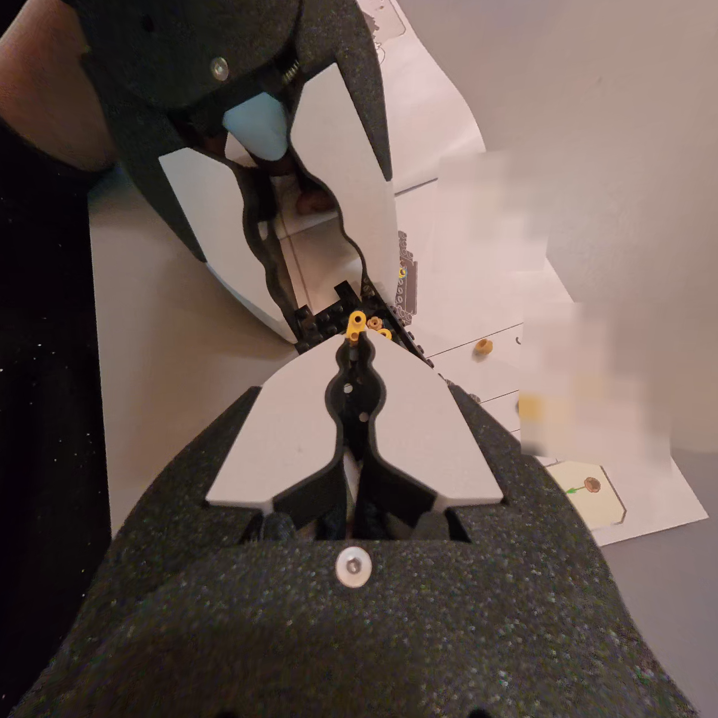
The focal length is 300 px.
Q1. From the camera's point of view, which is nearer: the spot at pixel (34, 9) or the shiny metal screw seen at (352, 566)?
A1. The shiny metal screw seen at (352, 566).

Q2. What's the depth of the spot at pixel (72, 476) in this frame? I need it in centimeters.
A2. The camera is 17.2 centimeters from the spot at pixel (72, 476).

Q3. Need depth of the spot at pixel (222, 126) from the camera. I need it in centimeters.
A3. 12.2 centimeters.

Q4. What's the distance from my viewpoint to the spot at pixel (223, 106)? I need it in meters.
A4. Approximately 0.115 meters.

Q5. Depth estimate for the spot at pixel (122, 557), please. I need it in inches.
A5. I'd say 2.1 inches.

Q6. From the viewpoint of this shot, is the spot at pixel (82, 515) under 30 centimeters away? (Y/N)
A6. Y

